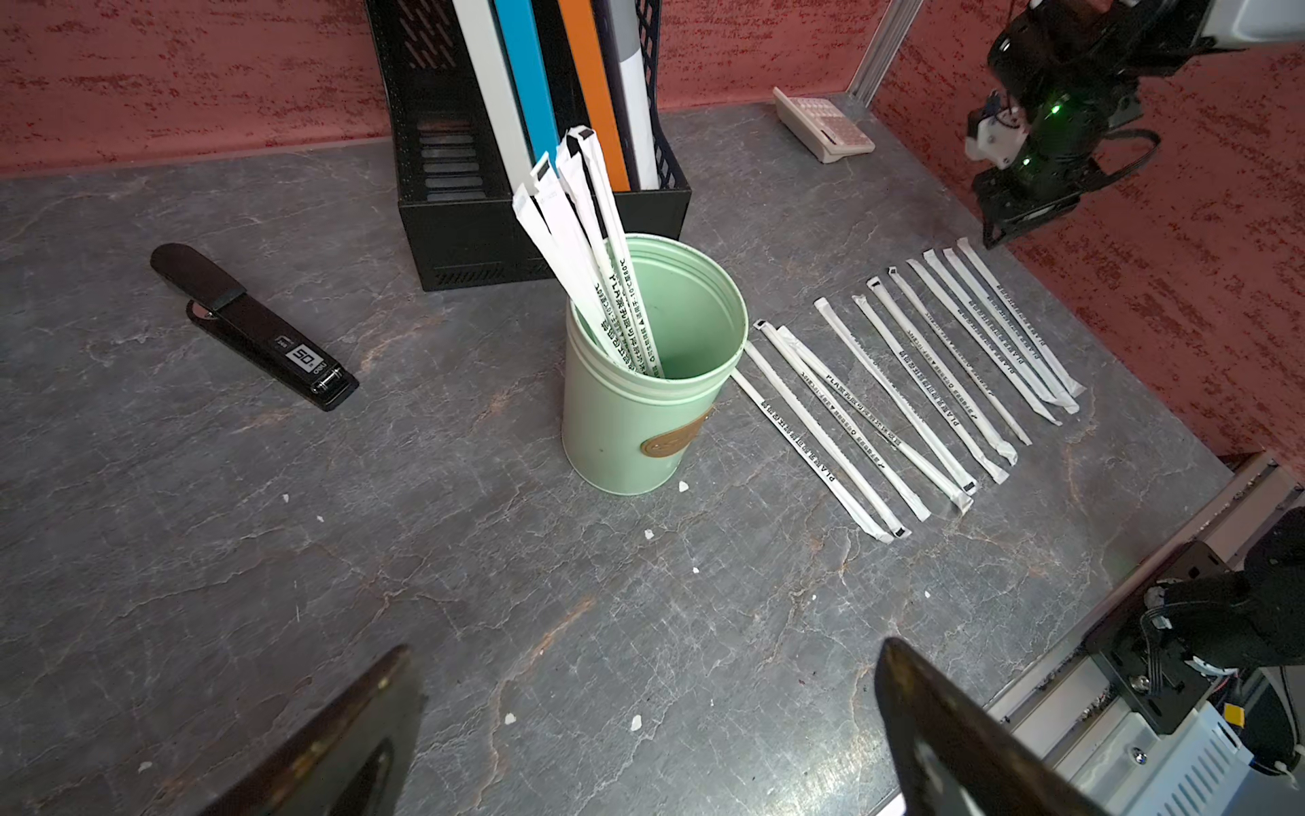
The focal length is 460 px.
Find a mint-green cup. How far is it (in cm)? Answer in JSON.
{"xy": [632, 417], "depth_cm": 26.8}
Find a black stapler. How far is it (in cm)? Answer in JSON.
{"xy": [224, 310], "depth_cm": 32.9}
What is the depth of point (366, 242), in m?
0.442
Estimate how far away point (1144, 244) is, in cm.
57.8
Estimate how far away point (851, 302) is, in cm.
53.0
